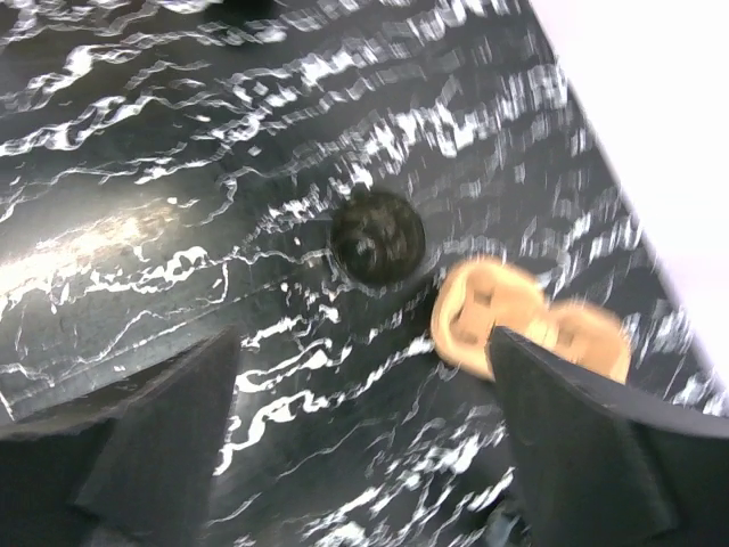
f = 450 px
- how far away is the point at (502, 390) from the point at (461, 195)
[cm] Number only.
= 40.5
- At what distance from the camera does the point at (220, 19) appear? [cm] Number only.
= 46.6
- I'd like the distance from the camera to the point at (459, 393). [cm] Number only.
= 48.3
